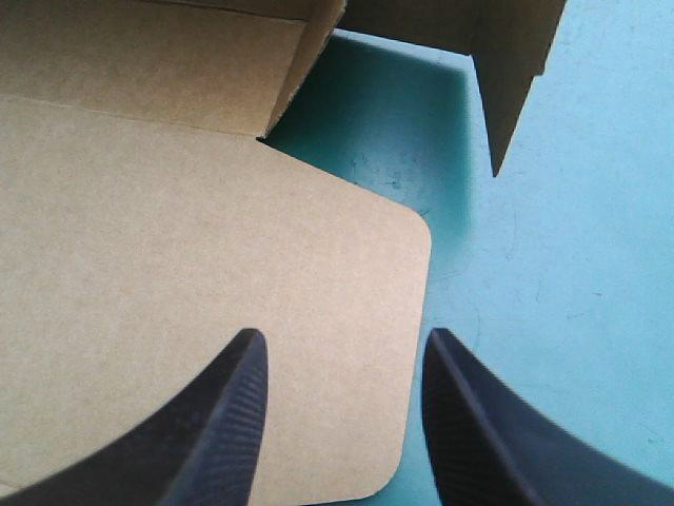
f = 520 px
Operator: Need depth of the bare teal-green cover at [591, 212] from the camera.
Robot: 0.270 metres
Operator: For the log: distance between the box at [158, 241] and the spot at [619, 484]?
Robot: 0.226 metres
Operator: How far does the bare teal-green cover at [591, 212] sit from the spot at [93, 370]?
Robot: 0.250 metres
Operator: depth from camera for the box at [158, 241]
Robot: 0.253 metres
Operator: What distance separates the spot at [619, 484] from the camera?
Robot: 0.063 metres
